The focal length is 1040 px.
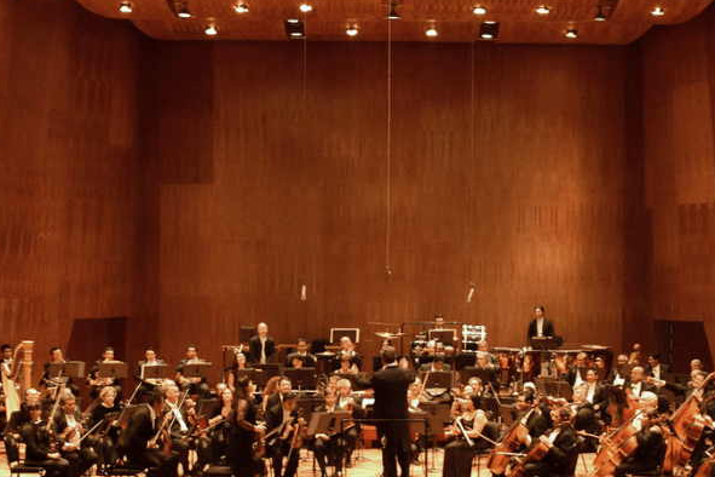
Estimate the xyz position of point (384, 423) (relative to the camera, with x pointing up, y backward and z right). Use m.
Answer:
(-1.80, -10.06, 0.26)

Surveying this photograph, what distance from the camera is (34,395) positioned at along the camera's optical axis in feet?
36.4

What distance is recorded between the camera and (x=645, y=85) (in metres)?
18.7

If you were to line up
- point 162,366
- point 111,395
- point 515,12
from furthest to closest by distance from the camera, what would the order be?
point 515,12 → point 162,366 → point 111,395

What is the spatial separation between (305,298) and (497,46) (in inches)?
228

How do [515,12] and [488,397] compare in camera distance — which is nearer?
[488,397]

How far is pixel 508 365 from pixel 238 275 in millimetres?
5688

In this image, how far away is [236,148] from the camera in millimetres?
19324

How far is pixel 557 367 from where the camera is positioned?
1431 cm

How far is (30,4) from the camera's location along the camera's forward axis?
16.2 meters

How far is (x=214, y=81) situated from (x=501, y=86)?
5203 mm

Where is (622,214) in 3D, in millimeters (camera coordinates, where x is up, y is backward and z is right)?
(441, -19164, 4926)

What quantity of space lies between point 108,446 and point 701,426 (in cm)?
612

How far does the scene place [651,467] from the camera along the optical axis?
32.5 feet

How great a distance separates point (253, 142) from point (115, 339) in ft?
14.2

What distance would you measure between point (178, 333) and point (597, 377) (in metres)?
8.25

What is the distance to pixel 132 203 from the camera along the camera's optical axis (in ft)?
62.8

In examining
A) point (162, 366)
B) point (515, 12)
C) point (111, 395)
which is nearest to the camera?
point (111, 395)

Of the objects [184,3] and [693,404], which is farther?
[184,3]

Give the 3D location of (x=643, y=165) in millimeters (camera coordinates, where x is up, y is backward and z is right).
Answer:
(1348, -19021, 5259)

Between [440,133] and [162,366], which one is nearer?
[162,366]

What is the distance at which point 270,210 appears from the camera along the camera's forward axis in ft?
63.3

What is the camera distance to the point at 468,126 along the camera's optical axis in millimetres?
19247
